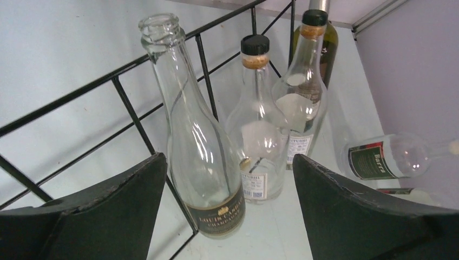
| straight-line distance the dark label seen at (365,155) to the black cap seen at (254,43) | 16 inches. |
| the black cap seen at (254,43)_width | 1 inch. |
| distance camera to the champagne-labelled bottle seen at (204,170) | 9 inches. |
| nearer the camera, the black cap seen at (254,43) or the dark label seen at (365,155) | The black cap. |
